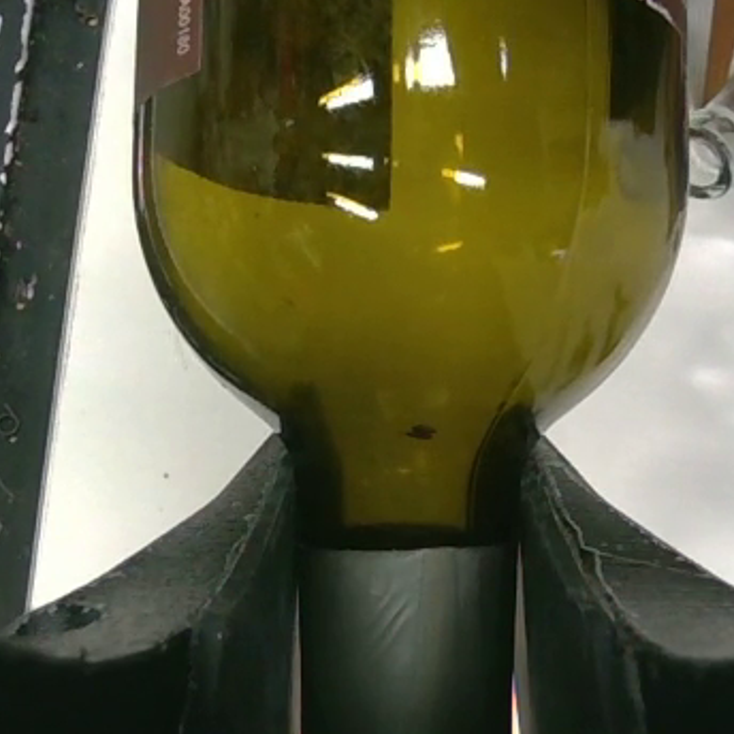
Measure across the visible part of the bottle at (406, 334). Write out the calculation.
Real size ~ 5.6 cm
Opposite edges: (186, 334), (634, 334)
Size in pixels = 634 - 186 = 448 px
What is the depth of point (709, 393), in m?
0.405
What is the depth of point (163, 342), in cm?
30.0
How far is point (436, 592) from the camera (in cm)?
10.8
